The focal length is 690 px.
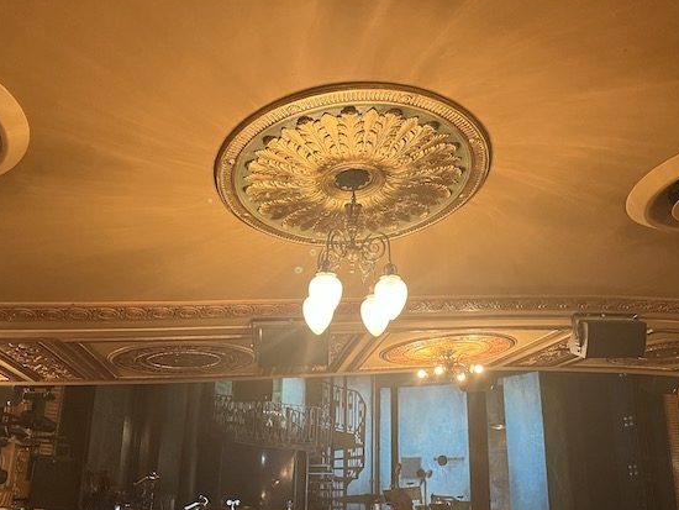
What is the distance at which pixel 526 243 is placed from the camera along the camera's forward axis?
186 inches

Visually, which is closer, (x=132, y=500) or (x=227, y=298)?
(x=227, y=298)

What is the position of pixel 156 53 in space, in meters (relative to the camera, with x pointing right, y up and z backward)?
(-0.75, 0.83, -2.89)

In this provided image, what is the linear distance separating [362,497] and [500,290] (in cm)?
1096

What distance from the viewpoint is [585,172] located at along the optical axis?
383 centimetres

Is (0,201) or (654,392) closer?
(0,201)

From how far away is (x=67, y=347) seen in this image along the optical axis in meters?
6.44

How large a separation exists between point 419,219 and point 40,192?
2.20 meters

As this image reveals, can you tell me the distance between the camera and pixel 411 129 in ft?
11.1

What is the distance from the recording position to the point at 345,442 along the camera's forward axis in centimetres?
1934

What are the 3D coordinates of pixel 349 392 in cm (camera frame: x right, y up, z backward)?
(32, -412, -2057)

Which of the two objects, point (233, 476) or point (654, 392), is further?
point (233, 476)

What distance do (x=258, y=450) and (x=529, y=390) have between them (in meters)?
7.14

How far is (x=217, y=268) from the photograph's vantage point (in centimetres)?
507

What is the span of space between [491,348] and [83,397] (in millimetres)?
9405

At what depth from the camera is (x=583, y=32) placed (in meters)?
2.77

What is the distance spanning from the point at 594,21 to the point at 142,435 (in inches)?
636

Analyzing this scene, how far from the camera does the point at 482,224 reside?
443 centimetres

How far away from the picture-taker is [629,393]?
46.7 ft

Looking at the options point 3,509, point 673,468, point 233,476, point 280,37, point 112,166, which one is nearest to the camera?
point 280,37

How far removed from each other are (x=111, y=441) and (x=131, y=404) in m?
1.08

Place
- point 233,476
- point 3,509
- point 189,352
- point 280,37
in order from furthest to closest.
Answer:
point 233,476 > point 3,509 > point 189,352 > point 280,37

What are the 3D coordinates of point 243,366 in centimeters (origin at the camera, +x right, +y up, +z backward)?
(-104, -121, -746)
